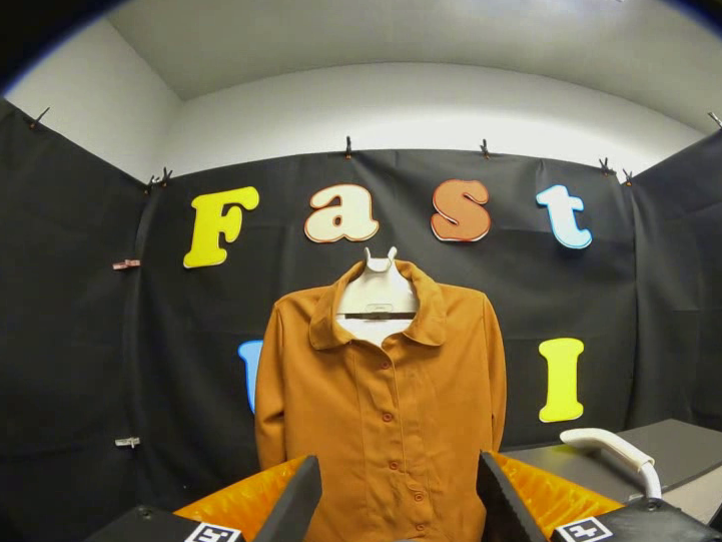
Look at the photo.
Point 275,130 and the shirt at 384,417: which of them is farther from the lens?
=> The more distant is point 275,130.
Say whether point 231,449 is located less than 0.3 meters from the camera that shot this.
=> No.
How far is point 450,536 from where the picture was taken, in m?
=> Maybe 0.34 meters.
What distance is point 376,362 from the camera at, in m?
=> Roughly 0.50 meters.
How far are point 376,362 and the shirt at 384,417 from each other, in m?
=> Approximately 0.10 meters.
